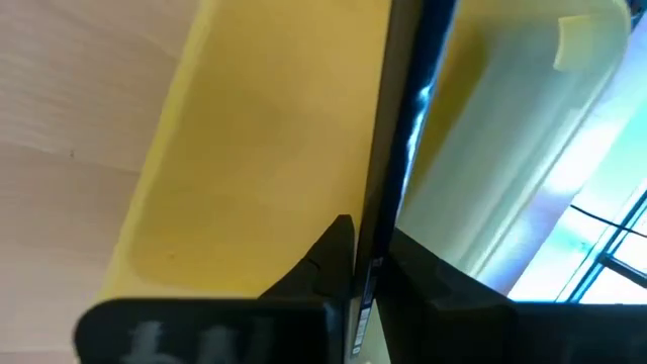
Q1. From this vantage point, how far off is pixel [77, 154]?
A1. about 12 centimetres

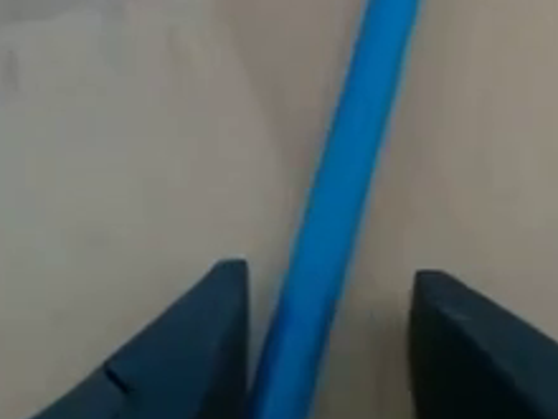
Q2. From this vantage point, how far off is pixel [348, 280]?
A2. about 9 centimetres

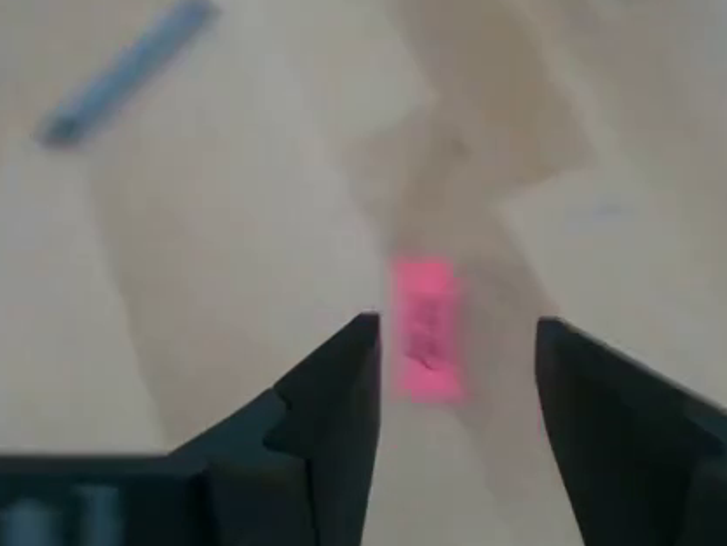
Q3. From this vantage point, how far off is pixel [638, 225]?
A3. about 21 centimetres

